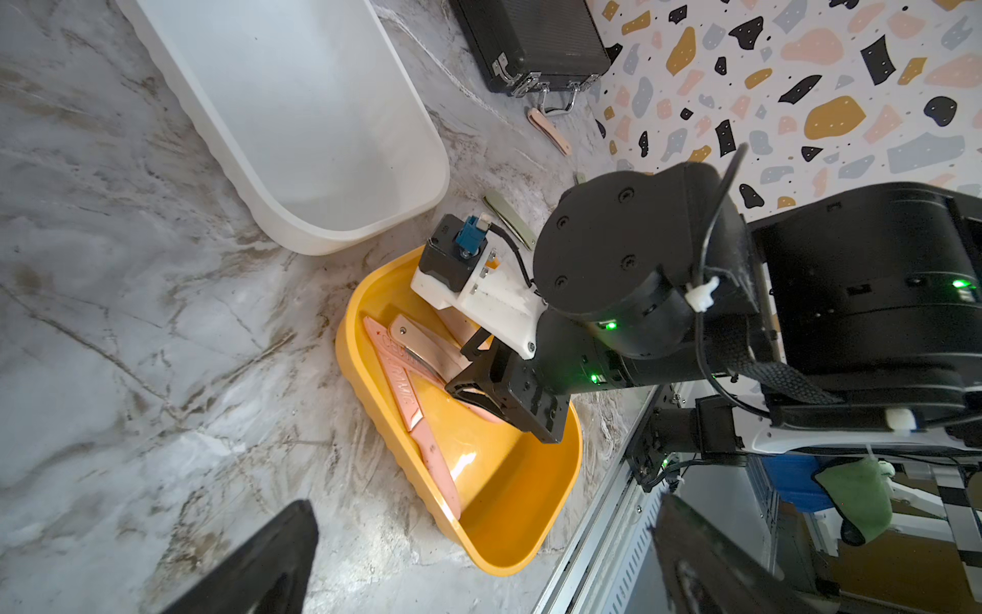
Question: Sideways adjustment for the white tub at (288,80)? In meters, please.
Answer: left 0.165 meters

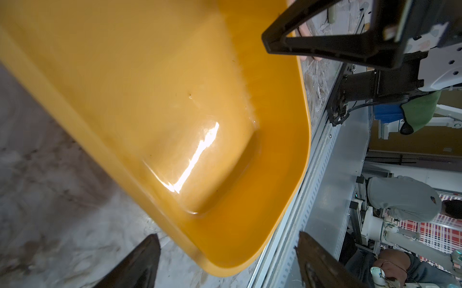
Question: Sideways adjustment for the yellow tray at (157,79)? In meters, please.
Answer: left 0.054 meters

